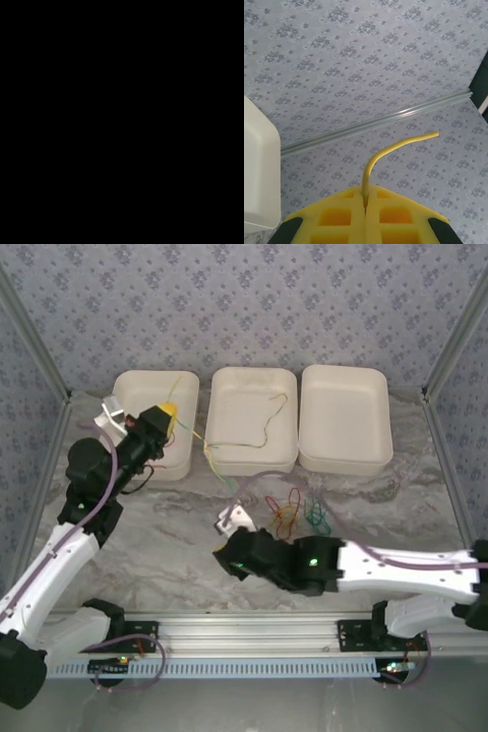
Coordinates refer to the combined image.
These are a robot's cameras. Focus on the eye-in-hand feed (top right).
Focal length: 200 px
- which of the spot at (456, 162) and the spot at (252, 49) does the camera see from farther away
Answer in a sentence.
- Measured from the camera, the farther of the spot at (456, 162) and the spot at (252, 49) is the spot at (456, 162).
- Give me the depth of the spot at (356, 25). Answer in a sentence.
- The spot at (356, 25) lies at roughly 0.518 metres from the camera.
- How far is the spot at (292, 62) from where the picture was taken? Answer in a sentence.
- In camera coordinates, the spot at (292, 62) has a depth of 0.556 metres.
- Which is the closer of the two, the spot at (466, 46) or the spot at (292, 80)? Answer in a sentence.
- Of the spot at (466, 46) and the spot at (292, 80), the camera is closer to the spot at (292, 80).
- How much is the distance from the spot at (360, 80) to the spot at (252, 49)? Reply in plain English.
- Straight-line distance, the spot at (360, 80) to the spot at (252, 49): 0.340 metres.
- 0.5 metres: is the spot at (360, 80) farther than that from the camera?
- Yep.
